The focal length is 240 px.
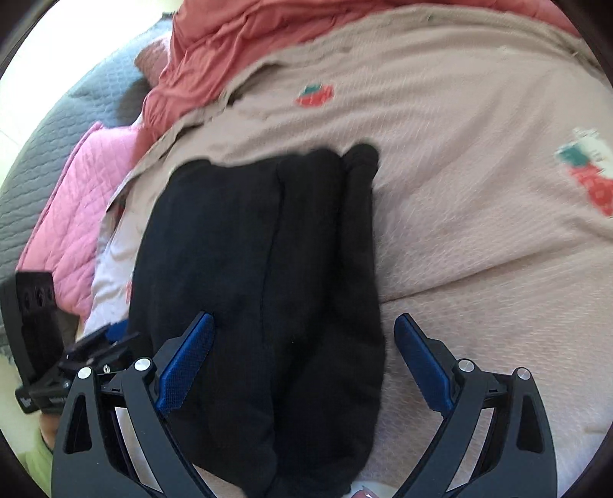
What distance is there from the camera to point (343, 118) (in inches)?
7.73

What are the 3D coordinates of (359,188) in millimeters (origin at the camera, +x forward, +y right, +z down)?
(115, 28, -32)

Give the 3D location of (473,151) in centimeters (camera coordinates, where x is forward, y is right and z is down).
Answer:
(12.3, 12.0, -7.1)

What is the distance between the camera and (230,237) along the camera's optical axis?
5.13 inches

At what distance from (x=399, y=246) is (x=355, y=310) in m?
0.053

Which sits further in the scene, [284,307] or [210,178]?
[210,178]

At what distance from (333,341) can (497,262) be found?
0.322 feet

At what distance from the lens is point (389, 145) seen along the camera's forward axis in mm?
163

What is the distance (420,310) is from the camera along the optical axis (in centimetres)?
11.2

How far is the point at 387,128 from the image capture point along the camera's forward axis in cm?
17.0

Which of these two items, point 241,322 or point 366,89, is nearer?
point 241,322

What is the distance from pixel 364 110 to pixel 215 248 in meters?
0.181

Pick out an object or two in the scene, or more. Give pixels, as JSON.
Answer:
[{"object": "pink quilted pillow", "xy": [72, 203]}]

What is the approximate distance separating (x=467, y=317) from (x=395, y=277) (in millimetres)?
48

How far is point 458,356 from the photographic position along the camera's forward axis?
92 millimetres

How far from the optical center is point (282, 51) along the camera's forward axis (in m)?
0.289

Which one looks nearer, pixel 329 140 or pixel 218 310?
pixel 218 310

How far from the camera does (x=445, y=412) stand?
2.07 inches
